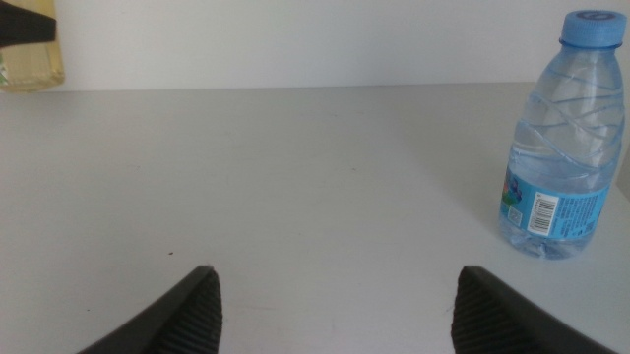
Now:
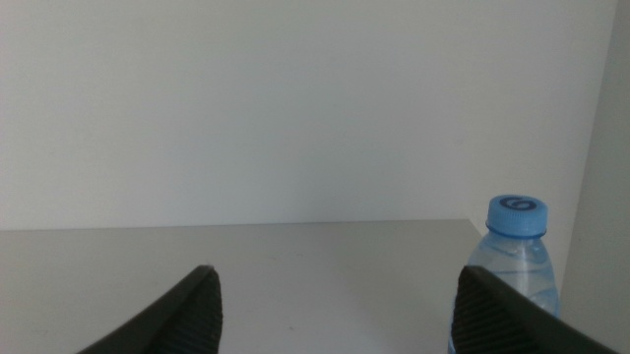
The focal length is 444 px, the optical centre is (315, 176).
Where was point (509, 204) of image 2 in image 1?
[586, 16]
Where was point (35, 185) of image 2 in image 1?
[112, 49]
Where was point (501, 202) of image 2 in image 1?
[578, 14]
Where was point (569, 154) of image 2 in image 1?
out of view
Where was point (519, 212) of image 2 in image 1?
[596, 22]
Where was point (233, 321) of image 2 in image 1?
[302, 162]
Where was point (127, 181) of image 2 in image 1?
[195, 44]
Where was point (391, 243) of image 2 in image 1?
[452, 103]
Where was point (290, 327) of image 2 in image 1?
[354, 168]
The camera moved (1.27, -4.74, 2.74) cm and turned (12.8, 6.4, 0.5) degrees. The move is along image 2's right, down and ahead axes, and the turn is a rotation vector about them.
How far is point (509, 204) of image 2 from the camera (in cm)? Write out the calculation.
Match in image 1: (586, 16)
Lens distortion: small
Corrected for the turn = (586, 16) rotated by (-12.8, -6.4, -0.5) degrees = (510, 125)
Disparity in y = 125 - 204 = -79 px
Pixels from centre = 125 - 176 = -51 px
Depth = (focal length * move down - pixels from centre * move ahead) / disparity = (444 * (-4.74) - (-51) * 2.74) / (-79) = (-2104.56 - (-139.74)) / (-79) = -1964.82 / (-79) = 24.9 cm
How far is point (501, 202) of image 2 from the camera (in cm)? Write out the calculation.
Match in image 1: (578, 14)
Lens distortion: small
Corrected for the turn = (578, 14) rotated by (-12.8, -6.4, -0.5) degrees = (503, 123)
Disparity in y = 123 - 202 = -79 px
Pixels from centre = 123 - 176 = -53 px
Depth = (focal length * move down - pixels from centre * move ahead) / disparity = (444 * (-4.74) - (-53) * 2.74) / (-79) = (-2104.56 - (-145.22)) / (-79) = -1959.34 / (-79) = 24.8 cm
